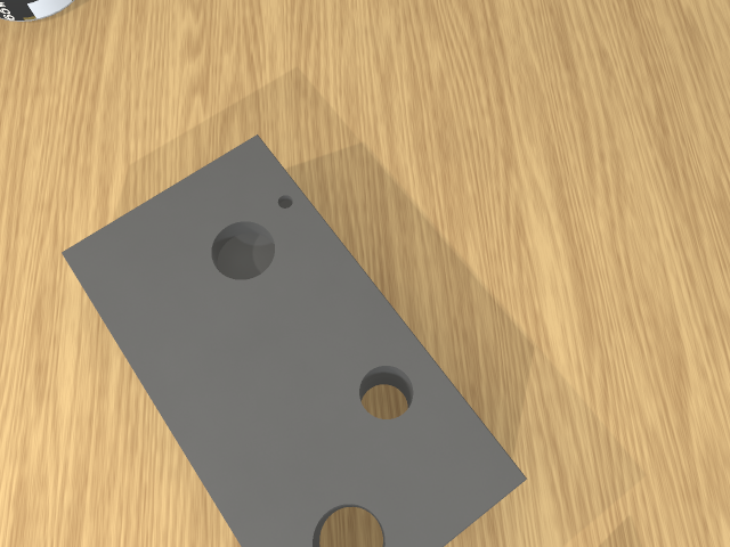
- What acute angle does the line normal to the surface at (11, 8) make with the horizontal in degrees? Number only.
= 0
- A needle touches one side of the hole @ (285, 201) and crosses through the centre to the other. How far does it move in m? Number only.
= 0.007
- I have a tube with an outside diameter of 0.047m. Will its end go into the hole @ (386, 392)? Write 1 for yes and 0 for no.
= 0
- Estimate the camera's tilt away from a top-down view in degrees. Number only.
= 21
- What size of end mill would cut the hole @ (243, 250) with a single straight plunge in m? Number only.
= 0.030
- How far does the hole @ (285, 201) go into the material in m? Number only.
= 0.005
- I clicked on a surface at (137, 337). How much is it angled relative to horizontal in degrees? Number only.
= 0
